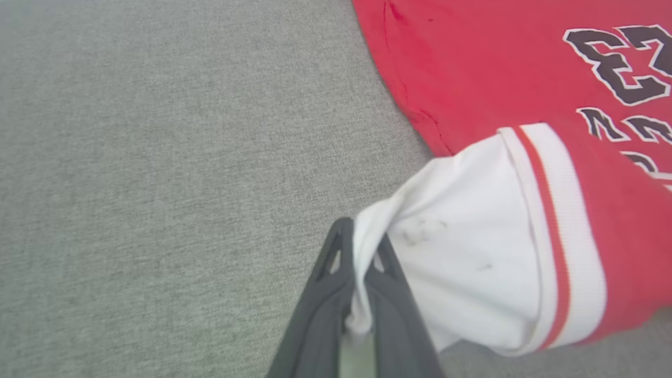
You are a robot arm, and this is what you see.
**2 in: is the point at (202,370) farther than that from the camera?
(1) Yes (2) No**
1

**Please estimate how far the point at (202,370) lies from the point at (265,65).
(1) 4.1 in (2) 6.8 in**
2

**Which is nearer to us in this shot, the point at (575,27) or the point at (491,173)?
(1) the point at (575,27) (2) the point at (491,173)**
2

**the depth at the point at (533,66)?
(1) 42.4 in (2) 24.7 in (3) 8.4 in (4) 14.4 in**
3

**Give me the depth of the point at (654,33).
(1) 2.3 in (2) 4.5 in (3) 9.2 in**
3

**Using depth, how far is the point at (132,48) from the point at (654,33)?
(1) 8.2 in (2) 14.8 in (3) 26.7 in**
2

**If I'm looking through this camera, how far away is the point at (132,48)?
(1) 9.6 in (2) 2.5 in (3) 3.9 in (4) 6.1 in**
1

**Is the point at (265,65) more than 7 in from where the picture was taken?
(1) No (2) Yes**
2

